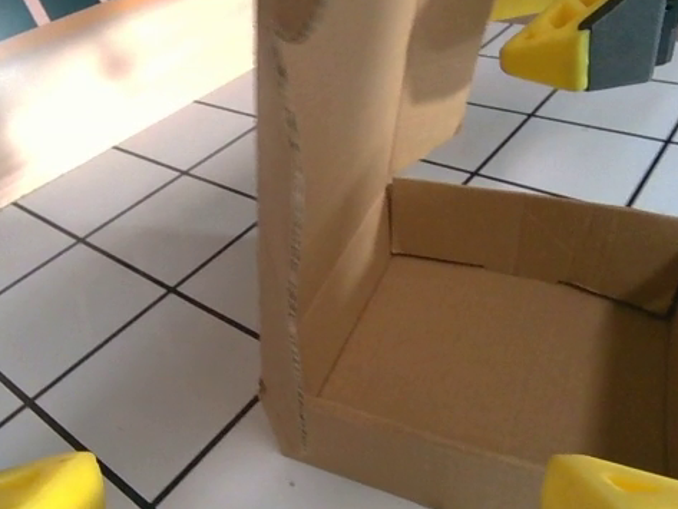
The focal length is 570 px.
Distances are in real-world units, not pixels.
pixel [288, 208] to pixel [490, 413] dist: 15.9 cm.
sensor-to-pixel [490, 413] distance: 25.5 cm.
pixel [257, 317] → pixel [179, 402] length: 6.5 cm.
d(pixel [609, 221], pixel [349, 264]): 12.7 cm.
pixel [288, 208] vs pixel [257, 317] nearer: Pixel [288, 208].
